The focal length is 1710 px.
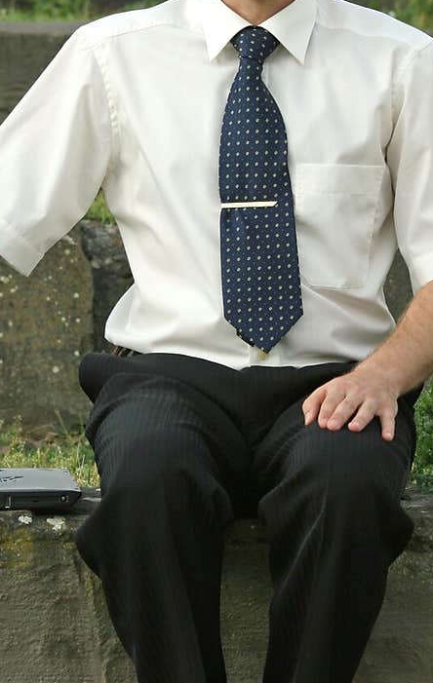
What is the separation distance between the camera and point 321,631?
2.60 m

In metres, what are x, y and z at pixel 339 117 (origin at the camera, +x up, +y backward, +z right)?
(0.38, -2.91, 0.21)

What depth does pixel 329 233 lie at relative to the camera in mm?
2892

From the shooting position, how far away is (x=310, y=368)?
2855mm

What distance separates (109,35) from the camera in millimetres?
2964

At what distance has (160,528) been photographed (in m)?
2.60

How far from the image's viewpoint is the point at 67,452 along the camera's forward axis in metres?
3.86

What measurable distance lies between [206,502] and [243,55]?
787 mm

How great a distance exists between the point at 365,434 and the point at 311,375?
0.72 ft

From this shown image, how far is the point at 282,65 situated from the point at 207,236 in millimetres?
329

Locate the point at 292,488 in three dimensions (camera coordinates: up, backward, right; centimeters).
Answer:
(-23, -262, 12)

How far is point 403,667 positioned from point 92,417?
0.72 meters

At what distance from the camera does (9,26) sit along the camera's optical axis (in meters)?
4.92

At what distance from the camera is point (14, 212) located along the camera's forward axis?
9.66 feet

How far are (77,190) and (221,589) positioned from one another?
0.74m

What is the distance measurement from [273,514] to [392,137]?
71 cm

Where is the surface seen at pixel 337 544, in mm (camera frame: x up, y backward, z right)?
(-305, -2574, 182)

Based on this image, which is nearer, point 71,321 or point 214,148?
point 214,148

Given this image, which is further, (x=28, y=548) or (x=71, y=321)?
(x=71, y=321)

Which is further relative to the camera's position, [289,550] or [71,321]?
[71,321]

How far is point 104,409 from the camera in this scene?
2.82 m
